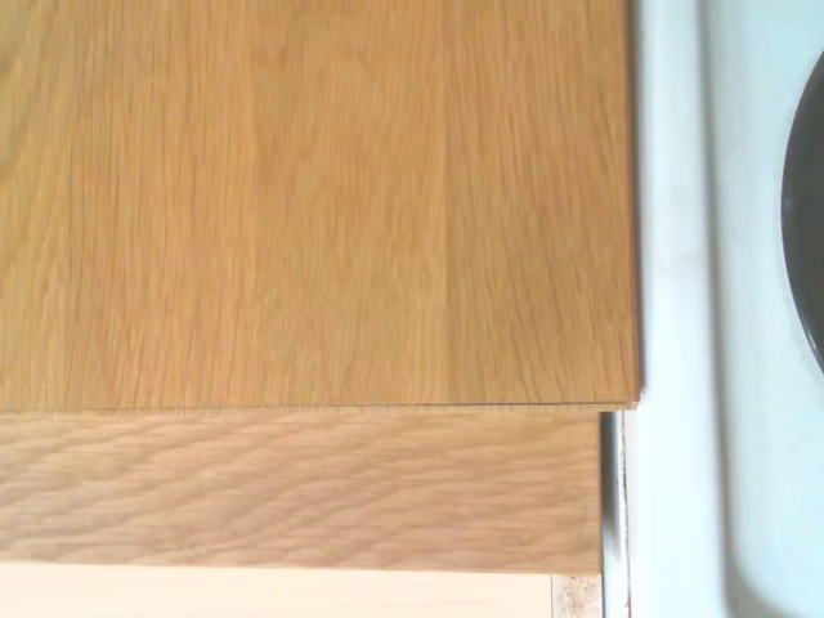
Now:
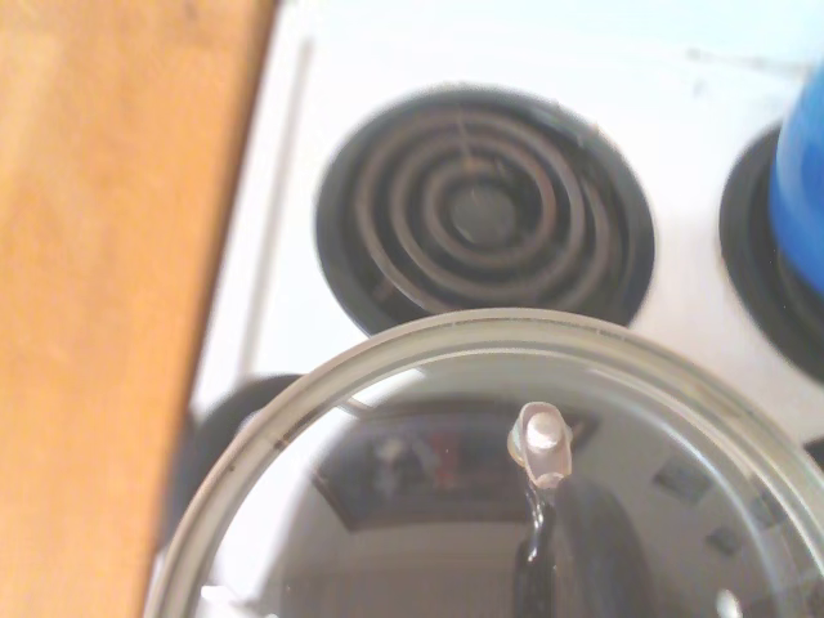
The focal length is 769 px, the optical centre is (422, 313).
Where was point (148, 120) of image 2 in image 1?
out of view
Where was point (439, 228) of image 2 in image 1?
out of view
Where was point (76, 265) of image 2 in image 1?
out of view
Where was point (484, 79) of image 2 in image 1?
out of view
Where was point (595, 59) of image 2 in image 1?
out of view
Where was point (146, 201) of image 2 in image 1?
out of view
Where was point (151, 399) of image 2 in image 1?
out of view
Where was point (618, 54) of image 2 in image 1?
out of view
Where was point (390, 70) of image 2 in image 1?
out of view
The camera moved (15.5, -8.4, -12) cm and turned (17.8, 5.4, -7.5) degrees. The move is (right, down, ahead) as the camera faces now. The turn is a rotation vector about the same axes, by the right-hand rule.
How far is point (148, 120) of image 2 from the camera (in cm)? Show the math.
In image 1: out of view, so can't triangulate
Depth by eye ≈ 41.9 cm
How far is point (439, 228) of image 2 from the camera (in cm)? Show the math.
In image 1: out of view, so can't triangulate
Depth by eye ≈ 40.8 cm
